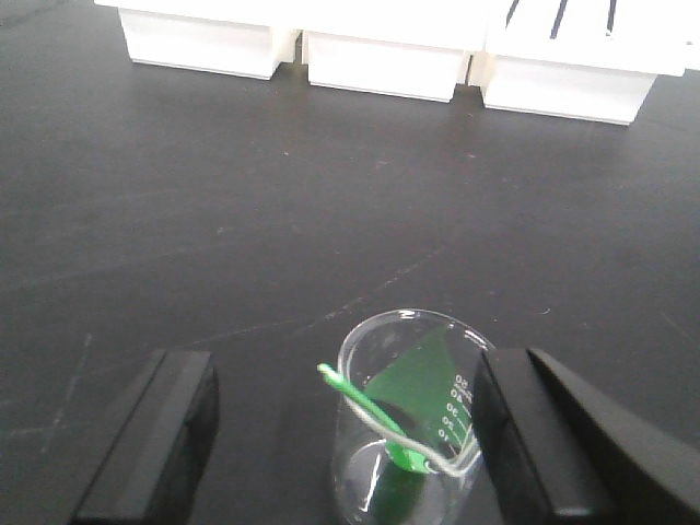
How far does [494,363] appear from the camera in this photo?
0.342 feet

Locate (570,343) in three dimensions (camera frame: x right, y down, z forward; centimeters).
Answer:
(10.3, 4.7, 25.2)

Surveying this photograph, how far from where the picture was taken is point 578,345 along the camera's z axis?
0.828ft

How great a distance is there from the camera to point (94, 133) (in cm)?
37.9

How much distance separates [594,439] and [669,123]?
500 millimetres

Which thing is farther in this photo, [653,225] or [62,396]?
[653,225]

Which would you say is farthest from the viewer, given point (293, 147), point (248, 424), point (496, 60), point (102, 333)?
point (496, 60)

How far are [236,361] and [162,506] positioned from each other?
0.152m

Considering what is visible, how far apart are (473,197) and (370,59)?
0.587 ft

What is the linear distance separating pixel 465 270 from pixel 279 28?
29.2 centimetres

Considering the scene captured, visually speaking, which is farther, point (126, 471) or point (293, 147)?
point (293, 147)

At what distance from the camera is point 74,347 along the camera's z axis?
226 millimetres

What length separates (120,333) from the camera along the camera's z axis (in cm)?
23.4

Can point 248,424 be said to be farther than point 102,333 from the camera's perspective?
No

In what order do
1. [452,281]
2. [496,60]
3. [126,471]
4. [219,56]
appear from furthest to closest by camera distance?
1. [219,56]
2. [496,60]
3. [452,281]
4. [126,471]

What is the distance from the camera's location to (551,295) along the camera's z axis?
280mm

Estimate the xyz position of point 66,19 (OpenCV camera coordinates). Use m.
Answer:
(-0.302, -0.241, 0.584)

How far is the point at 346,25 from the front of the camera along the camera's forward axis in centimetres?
43.7

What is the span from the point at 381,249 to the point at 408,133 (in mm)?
156

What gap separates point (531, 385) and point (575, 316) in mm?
188

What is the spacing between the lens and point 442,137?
0.425 meters

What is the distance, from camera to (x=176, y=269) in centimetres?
27.1

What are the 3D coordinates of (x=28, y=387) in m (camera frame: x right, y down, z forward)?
(-0.121, 0.055, 0.207)
